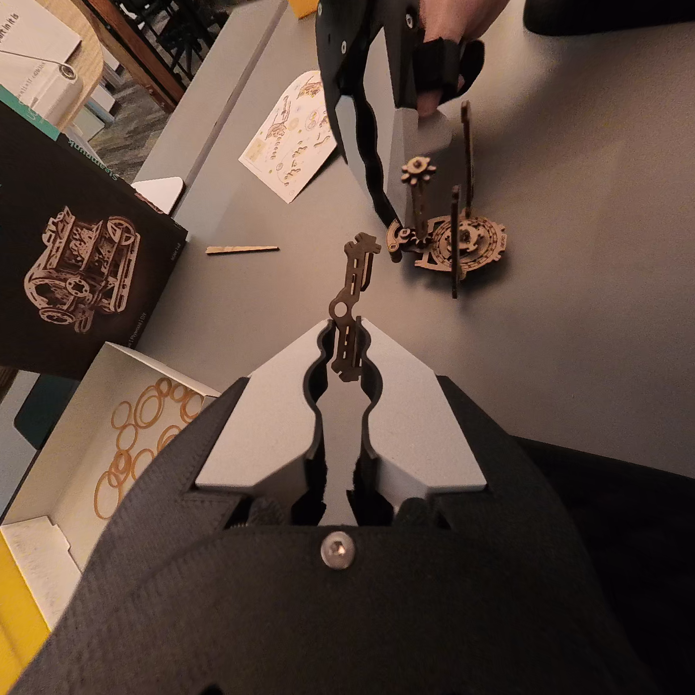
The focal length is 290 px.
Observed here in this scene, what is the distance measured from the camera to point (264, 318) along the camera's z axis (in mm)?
266

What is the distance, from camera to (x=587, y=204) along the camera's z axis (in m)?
0.185

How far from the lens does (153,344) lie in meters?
0.319

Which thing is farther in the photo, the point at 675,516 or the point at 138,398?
the point at 138,398

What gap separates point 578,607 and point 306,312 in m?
0.226

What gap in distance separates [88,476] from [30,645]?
129mm

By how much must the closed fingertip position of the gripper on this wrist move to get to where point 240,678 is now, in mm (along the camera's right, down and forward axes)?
(-13, 57, -115)

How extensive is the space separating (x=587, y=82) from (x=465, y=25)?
110 millimetres

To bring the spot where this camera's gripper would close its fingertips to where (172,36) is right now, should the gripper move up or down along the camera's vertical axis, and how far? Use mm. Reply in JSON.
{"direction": "up", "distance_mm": 1873}

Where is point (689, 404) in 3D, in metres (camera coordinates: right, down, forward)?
(0.160, 0.027, 0.137)

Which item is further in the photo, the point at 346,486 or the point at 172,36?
the point at 172,36

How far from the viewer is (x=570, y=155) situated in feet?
0.655

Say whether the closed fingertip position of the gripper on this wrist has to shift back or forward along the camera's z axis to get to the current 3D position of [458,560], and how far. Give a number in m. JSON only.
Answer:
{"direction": "back", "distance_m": 0.104}

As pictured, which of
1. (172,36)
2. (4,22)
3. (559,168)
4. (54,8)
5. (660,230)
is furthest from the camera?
(172,36)

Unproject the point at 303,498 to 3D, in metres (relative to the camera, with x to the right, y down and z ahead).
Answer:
(-0.029, 0.100, 0.194)

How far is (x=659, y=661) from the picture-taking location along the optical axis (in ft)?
0.344

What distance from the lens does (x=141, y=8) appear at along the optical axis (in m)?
1.817

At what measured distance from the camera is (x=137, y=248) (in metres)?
0.312

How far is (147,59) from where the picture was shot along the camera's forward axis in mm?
1799

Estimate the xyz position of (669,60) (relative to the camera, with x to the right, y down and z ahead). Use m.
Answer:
(0.213, -0.190, 0.193)

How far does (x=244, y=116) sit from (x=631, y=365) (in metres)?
0.513

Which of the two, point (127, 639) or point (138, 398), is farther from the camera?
point (138, 398)

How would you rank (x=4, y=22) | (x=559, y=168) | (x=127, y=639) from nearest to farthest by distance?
1. (x=127, y=639)
2. (x=559, y=168)
3. (x=4, y=22)

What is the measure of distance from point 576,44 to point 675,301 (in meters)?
0.226

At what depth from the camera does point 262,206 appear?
32.2 centimetres

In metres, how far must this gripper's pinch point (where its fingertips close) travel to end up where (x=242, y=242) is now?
0.222

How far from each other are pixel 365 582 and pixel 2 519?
0.497 meters
